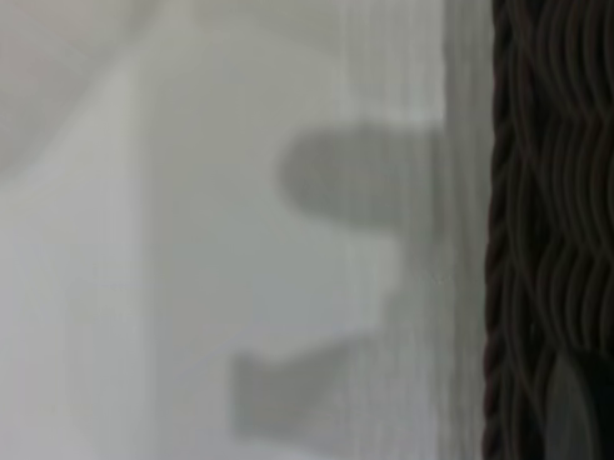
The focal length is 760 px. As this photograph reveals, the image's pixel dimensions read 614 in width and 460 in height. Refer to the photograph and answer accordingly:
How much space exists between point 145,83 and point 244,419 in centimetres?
11.4

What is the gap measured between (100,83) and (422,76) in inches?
4.08

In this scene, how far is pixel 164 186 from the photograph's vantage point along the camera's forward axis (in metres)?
0.252

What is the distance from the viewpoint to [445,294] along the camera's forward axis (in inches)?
9.55

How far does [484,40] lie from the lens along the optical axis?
23.7cm

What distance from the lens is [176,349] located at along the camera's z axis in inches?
9.96

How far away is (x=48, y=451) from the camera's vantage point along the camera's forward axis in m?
0.259

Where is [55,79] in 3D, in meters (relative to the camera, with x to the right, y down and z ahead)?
(-0.081, -0.049, 0.255)

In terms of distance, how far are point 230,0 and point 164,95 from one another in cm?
3.7

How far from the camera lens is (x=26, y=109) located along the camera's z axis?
0.256m

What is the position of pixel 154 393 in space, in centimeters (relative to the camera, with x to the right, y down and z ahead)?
(-4.9, 5.3, 25.0)

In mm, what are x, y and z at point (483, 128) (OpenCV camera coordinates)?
(55, -32, 239)

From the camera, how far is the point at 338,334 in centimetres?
24.7

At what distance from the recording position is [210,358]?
0.826ft

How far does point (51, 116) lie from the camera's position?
0.255 meters

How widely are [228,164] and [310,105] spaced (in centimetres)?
3.3

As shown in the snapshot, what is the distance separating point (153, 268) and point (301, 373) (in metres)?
0.060

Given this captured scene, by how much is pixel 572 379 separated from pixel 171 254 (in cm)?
16.2
